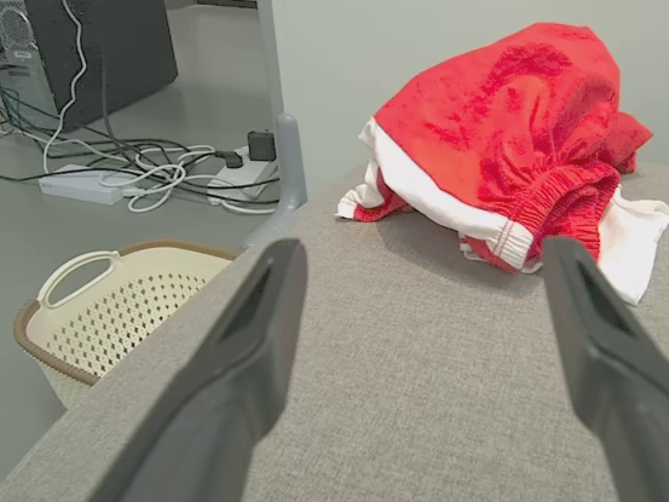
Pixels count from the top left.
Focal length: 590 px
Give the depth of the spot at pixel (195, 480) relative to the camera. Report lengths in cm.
about 6.9cm
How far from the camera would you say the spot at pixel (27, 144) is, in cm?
about 164.1cm
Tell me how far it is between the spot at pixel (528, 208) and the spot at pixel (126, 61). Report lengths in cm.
about 168.5cm
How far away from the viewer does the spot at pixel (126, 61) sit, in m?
about 1.759m
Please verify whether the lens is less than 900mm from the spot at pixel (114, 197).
no
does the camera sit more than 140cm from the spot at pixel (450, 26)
no
